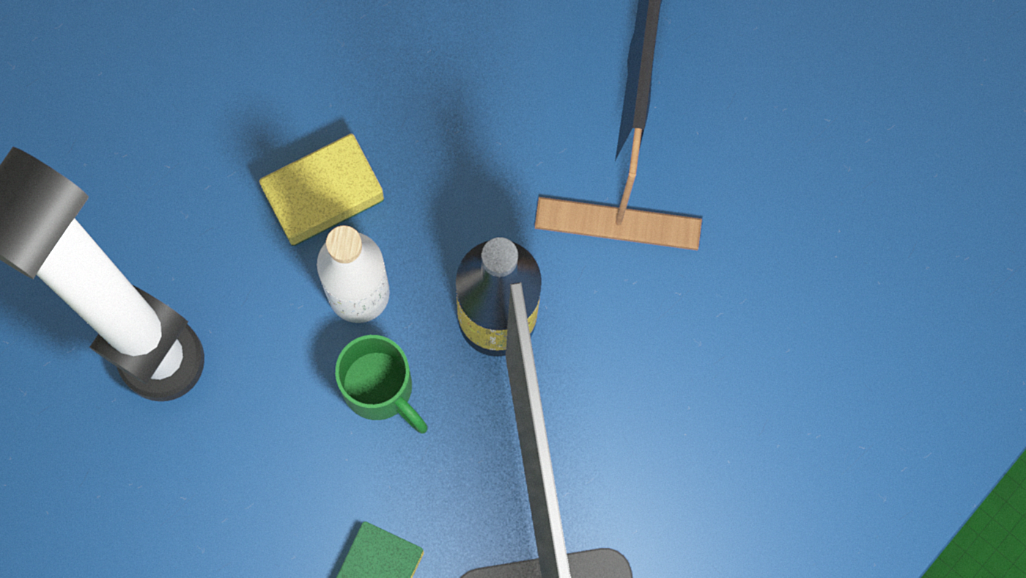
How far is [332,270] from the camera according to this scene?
1942 millimetres

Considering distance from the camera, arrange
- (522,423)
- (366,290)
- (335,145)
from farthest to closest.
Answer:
(335,145)
(366,290)
(522,423)

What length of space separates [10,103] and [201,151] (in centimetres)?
19.5

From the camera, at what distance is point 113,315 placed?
1747 mm

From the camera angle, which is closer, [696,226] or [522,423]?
[522,423]

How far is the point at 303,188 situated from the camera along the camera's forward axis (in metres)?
2.088

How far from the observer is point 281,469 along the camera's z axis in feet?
6.820

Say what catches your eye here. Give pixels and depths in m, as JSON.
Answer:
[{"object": "bottle", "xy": [492, 293], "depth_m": 1.880}, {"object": "sponge", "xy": [322, 189], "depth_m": 2.088}]

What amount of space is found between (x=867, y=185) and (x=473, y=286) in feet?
1.526

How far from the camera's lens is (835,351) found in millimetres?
2108

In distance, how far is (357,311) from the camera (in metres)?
2.045

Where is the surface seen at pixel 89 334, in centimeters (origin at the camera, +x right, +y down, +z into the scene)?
(-40.9, 4.3, 210.0)

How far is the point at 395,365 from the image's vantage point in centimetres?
209.5

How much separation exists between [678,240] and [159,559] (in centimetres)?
58.3

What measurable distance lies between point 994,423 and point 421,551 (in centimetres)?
56.5

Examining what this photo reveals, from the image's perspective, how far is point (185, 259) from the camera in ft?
6.940

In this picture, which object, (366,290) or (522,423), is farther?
(366,290)

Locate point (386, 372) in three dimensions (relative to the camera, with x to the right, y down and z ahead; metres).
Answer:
(-0.122, 0.081, 2.093)
